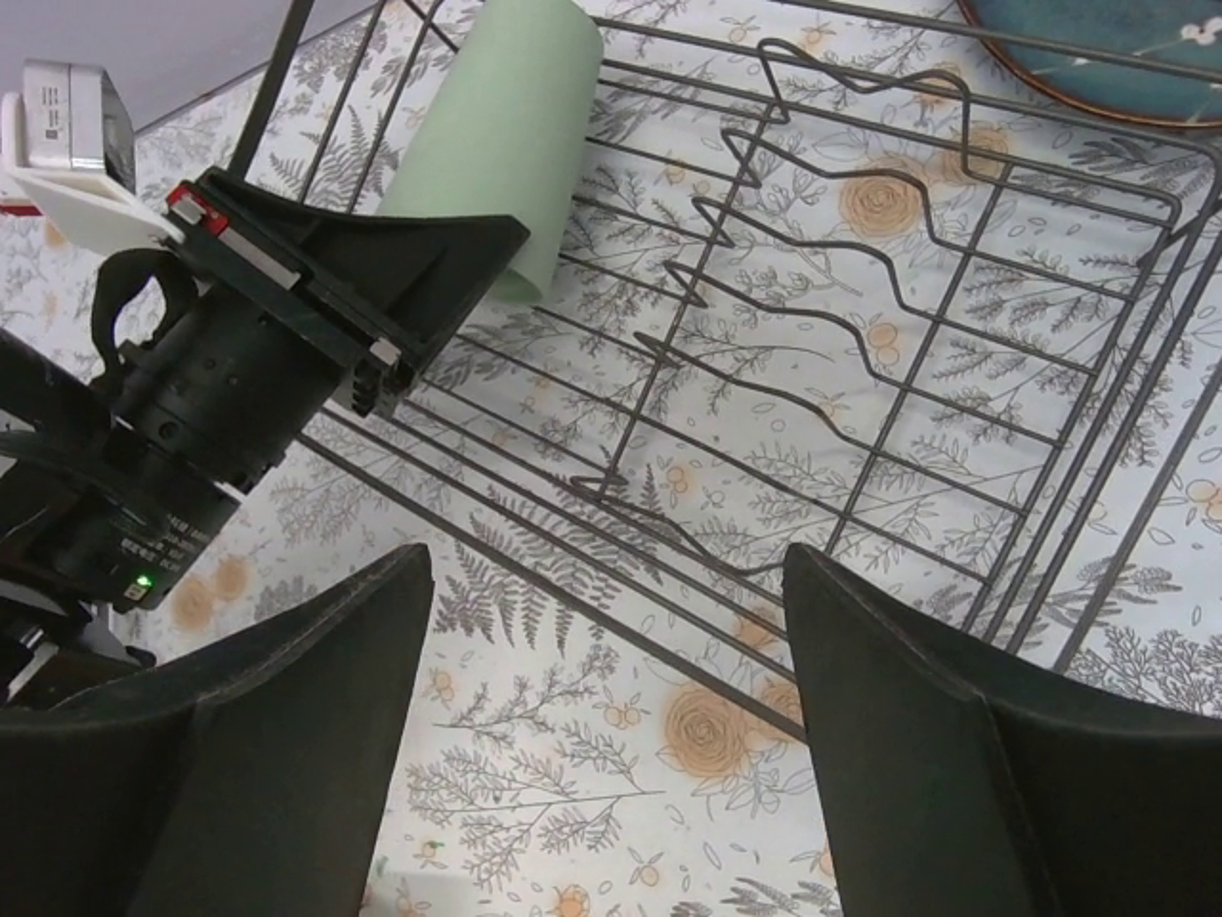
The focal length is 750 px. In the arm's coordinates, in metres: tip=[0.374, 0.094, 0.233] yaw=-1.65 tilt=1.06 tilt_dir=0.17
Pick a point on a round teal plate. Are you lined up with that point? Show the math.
Round teal plate: at (1177, 96)
Going straight down, the gripper lands at: (807, 565)
Error right in the picture ≈ 0.150 m
Error up in the picture ≈ 0.175 m
Picture right, in the arm's axes = (cos(yaw), sin(yaw)) = (cos(-1.65), sin(-1.65)) = (-0.079, -0.997)
Picture up, in the arm's axes = (-sin(yaw), cos(yaw)) = (0.997, -0.079)
Move = error right * picture right + error up * picture up = 0.150 * (-0.079, -0.997) + 0.175 * (0.997, -0.079) = (0.163, -0.163) m
New position = tip + move = (0.374, 0.094) + (0.163, -0.163) = (0.537, -0.069) m
Length of the move = sqrt(0.163^2 + (-0.163)^2) = 0.231 m
Lined up (within 0.02 m)? 0.231 >= 0.02, so no
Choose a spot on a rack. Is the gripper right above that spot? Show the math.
Rack: at (575, 486)
Going straight down, the gripper lands at: (807, 565)
Error right in the picture ≈ -0.120 m
Error up in the picture ≈ 0.042 m
Picture right, in the arm's axes = (cos(yaw), sin(yaw)) = (cos(-1.65), sin(-1.65)) = (-0.079, -0.997)
Picture up, in the arm's axes = (-sin(yaw), cos(yaw)) = (0.997, -0.079)
Move = error right * picture right + error up * picture up = -0.120 * (-0.079, -0.997) + 0.042 * (0.997, -0.079) = (0.051, 0.116) m
New position = tip + move = (0.374, 0.094) + (0.051, 0.116) = (0.425, 0.210) m
Length of the move = sqrt(0.051^2 + 0.116^2) = 0.127 m
Lined up (within 0.02 m)? 0.127 >= 0.02, so no
